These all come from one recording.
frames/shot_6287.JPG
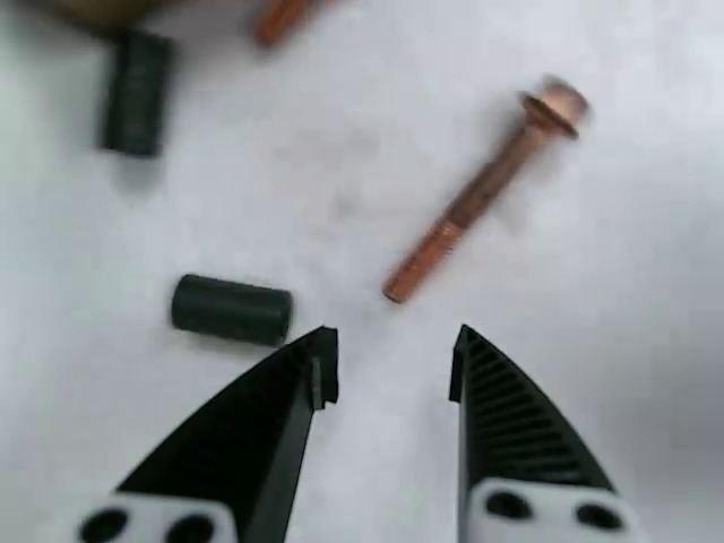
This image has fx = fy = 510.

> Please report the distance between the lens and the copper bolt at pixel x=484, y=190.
I'd estimate 0.151 m.
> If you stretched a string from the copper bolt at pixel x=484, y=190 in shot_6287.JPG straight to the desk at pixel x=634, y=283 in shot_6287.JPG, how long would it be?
My estimate is 0.053 m.
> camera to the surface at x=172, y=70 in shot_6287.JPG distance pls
The camera is 0.165 m from the surface at x=172, y=70 in shot_6287.JPG.
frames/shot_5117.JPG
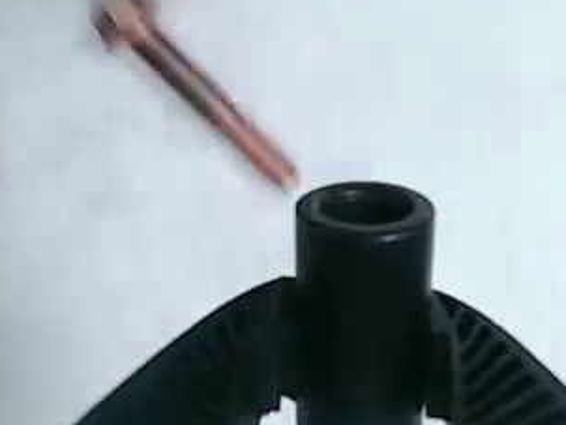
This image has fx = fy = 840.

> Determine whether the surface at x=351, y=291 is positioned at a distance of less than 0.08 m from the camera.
No.
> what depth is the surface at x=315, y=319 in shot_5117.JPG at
I'd say 0.127 m.
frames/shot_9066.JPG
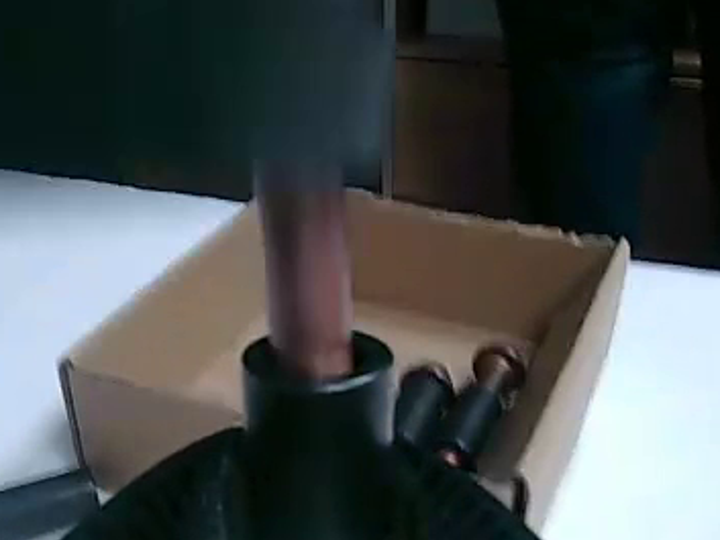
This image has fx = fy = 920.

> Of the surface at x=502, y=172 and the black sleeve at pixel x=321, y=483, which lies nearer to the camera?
Looks like the black sleeve at pixel x=321, y=483.
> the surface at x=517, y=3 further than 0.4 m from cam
Yes.
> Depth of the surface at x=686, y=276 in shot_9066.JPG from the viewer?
Estimated at 0.438 m.
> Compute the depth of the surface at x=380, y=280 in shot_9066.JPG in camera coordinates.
That's 0.411 m.
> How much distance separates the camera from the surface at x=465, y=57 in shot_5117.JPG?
0.242 m or so.
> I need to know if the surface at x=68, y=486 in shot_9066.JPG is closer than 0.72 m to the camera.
Yes.
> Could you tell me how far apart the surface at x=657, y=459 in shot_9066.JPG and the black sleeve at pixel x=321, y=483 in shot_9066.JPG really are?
Estimated: 0.237 m.
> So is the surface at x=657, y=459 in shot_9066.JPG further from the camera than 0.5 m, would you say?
No.
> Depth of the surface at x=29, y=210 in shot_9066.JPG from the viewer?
Roughly 0.520 m from the viewpoint.
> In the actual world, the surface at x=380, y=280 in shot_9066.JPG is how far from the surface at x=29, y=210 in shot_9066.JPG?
0.227 m or so.
